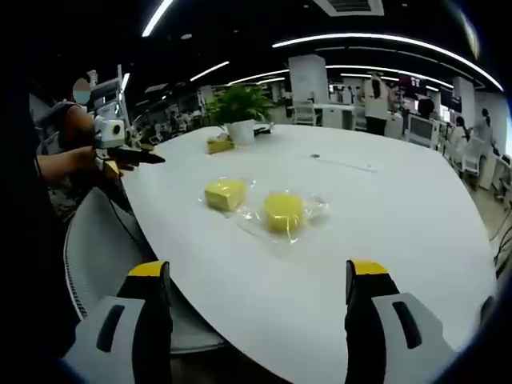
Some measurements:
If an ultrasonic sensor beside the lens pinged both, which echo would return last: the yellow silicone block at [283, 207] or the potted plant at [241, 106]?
The potted plant
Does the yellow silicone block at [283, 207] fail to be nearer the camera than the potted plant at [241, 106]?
No
